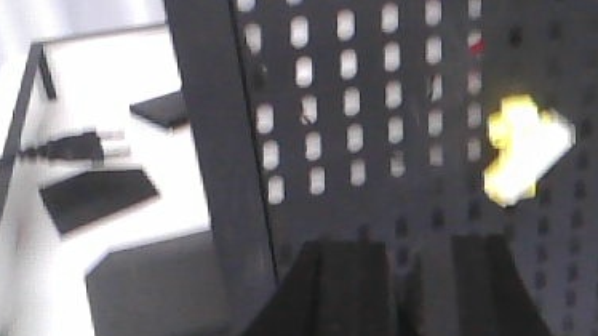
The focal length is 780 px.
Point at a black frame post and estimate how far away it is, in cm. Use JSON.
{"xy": [189, 0], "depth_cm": 24.8}
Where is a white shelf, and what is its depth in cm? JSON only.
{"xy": [50, 295], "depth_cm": 47.1}
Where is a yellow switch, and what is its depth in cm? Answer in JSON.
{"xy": [525, 144], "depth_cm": 29.6}
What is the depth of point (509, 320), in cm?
9.1
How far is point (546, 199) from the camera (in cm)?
32.9
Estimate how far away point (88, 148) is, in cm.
52.8
